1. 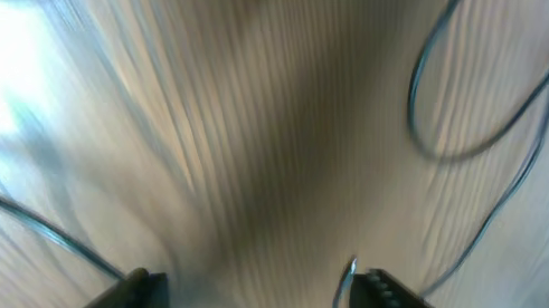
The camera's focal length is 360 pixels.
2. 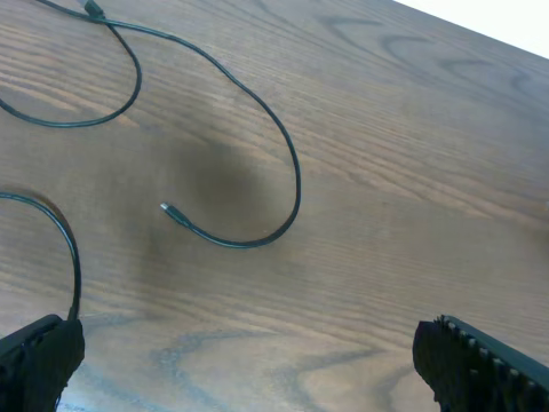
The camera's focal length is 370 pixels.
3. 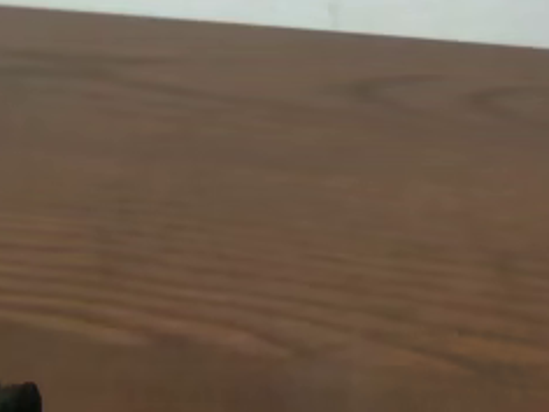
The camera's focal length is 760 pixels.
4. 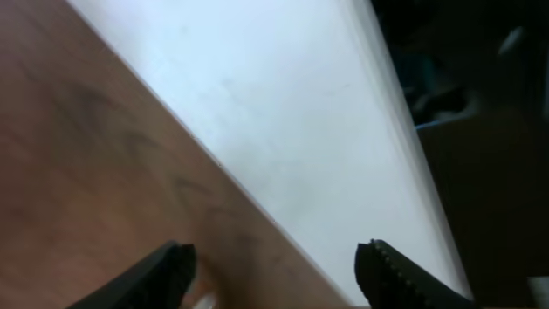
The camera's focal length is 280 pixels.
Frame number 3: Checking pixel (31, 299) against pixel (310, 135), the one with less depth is pixel (31, 299).
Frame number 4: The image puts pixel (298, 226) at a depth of 74.3 cm.
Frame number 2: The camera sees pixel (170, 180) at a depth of 36.9 cm.
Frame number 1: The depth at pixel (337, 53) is 21.2 cm.
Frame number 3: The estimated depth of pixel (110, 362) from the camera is 33.1 cm.
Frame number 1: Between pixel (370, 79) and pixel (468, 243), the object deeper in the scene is pixel (468, 243).
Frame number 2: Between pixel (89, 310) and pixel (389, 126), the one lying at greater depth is pixel (389, 126).
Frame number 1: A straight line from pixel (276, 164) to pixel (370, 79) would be 8.0 cm long.
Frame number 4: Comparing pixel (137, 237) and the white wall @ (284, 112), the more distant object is the white wall @ (284, 112).
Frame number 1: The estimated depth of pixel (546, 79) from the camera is 31.5 cm.
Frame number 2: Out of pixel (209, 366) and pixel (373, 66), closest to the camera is pixel (209, 366).
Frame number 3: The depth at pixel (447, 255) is 37.8 cm.
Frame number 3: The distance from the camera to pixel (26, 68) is 55.8 cm.
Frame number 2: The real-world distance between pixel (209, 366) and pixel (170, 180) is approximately 17.9 cm.
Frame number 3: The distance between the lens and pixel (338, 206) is 41.6 cm.
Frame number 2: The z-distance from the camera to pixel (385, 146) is 48.0 cm.
